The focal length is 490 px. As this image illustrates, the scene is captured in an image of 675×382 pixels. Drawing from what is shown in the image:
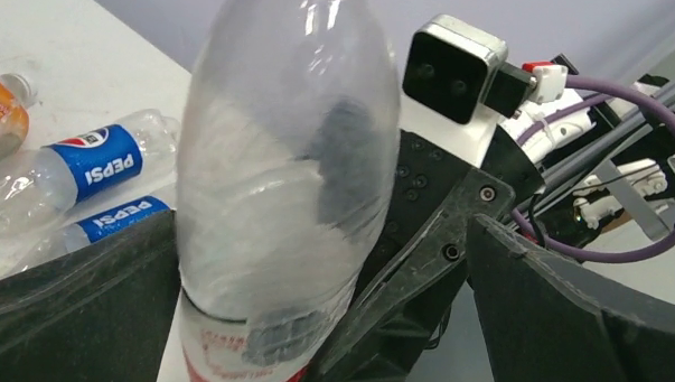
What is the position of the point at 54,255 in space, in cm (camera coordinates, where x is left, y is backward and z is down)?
(23.9, -41.0, 5.5)

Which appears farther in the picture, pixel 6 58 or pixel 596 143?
pixel 596 143

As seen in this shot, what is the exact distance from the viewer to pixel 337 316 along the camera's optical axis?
15.9 centimetres

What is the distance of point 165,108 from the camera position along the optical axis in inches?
24.21

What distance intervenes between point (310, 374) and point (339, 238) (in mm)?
64

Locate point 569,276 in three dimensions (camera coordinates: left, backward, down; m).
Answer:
(-0.045, -0.093, 0.016)

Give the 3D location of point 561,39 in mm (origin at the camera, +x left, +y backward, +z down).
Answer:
(-322, -681, -217)

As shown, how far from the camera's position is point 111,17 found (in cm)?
65.1

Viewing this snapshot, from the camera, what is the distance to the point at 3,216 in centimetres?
38.4

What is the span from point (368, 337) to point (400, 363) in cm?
4.0

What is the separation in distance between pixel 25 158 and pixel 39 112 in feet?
0.371

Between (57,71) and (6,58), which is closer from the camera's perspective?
(6,58)

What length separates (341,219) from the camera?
0.384 ft

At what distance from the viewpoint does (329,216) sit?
0.114m

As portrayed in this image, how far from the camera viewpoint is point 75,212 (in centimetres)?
44.6

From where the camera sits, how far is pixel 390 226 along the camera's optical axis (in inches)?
9.16

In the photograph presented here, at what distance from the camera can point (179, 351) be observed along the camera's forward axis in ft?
1.441

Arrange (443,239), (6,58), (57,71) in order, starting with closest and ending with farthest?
(443,239)
(6,58)
(57,71)

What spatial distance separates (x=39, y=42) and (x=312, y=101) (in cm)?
57.5

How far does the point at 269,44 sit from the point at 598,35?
72.4cm

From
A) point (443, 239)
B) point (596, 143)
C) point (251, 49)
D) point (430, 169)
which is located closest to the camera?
point (251, 49)

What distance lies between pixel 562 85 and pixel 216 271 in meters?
0.203
